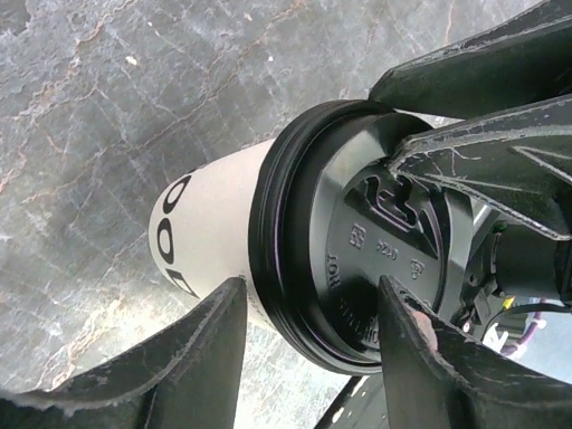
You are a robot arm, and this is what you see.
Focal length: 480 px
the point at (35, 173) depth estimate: 19.7 centimeters
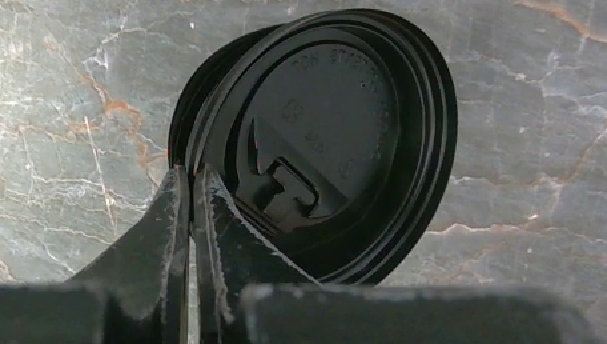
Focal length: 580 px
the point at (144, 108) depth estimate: 22.7 centimeters
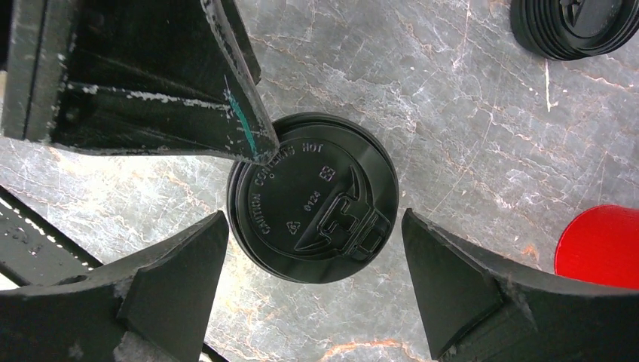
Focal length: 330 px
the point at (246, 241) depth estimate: 16.2 centimeters
